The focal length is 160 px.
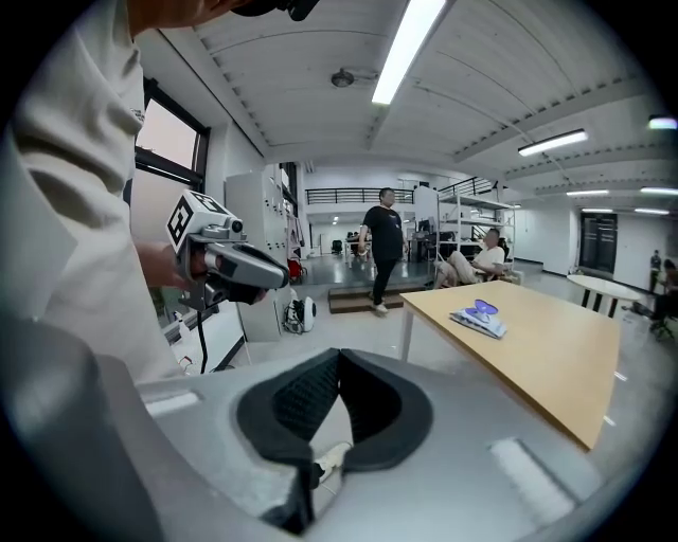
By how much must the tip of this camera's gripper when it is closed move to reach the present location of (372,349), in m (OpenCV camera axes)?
(0.352, 0.829, 1.492)

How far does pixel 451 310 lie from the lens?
0.676 m

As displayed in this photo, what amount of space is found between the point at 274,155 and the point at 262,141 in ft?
1.250

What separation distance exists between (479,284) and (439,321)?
77.1cm

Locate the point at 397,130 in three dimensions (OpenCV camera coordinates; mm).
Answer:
(961, -2317, 2095)

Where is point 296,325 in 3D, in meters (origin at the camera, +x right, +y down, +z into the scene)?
(-0.542, 0.699, 1.851)

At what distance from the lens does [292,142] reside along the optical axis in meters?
2.362

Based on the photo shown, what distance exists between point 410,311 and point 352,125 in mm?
2763

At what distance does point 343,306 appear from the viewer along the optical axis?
250.3 centimetres

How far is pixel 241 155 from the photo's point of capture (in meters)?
1.660

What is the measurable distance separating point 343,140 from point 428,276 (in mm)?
3231

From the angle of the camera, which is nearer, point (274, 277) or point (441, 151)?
point (274, 277)

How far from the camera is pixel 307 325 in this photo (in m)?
1.883

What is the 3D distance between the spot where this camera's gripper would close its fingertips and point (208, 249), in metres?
0.178

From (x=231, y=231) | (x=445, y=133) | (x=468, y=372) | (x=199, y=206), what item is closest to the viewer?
(x=199, y=206)

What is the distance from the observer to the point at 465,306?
694 mm

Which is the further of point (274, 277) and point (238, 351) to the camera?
point (238, 351)

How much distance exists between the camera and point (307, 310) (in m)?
1.869

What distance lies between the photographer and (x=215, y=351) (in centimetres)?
118.5

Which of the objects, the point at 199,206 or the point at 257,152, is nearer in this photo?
the point at 199,206

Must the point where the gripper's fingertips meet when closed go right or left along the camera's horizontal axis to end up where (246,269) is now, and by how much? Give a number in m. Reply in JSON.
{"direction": "left", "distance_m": 0.100}

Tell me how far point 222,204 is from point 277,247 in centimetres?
79.7

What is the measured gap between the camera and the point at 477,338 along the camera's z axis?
0.443 m

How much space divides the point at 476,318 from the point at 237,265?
2.491 feet

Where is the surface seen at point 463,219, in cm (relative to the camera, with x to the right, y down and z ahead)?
(218.6, -87.1, 235.9)

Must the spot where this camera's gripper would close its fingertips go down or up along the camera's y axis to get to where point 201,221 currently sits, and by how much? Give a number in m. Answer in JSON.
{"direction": "up", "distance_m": 0.114}

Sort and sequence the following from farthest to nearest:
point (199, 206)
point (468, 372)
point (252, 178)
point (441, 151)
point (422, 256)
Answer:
1. point (422, 256)
2. point (441, 151)
3. point (252, 178)
4. point (468, 372)
5. point (199, 206)
